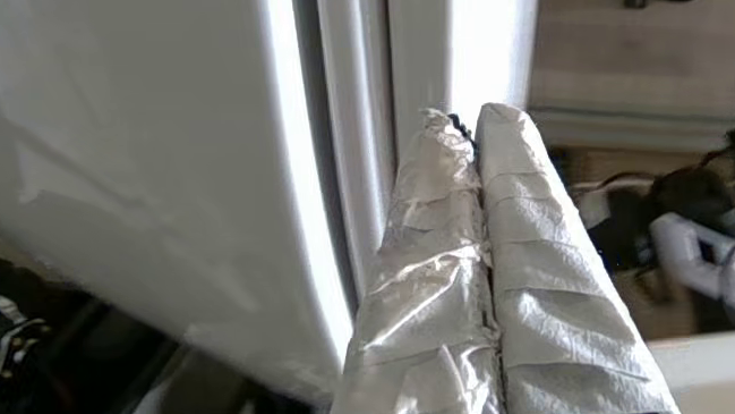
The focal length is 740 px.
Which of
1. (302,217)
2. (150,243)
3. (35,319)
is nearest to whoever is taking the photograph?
(302,217)

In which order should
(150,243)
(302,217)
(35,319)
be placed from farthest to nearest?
(35,319) > (150,243) > (302,217)

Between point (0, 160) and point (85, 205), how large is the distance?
35mm

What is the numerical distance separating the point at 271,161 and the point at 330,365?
0.09 m

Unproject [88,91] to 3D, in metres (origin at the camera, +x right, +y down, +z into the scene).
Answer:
(-0.079, -0.033, 0.211)

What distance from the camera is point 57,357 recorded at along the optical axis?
18.00 inches

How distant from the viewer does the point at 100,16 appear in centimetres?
18.9

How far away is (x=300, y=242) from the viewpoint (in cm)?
21.3

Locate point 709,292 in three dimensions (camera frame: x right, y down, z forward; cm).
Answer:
(33.4, 8.3, 69.9)

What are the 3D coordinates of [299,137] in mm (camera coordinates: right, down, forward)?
(-17, -18, 191)

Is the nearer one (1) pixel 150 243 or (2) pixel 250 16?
(2) pixel 250 16

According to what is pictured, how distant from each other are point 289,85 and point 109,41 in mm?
52

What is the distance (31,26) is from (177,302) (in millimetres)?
117

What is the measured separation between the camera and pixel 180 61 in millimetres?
185

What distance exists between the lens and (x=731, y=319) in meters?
0.69

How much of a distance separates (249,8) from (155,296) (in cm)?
15.6

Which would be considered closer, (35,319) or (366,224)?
(366,224)

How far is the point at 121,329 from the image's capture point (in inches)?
19.00

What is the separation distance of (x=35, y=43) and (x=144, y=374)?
283mm

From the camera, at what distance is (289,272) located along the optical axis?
0.744 ft

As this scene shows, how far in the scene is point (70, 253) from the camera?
299mm

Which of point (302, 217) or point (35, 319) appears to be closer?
point (302, 217)

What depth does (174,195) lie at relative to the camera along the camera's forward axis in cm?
22.9
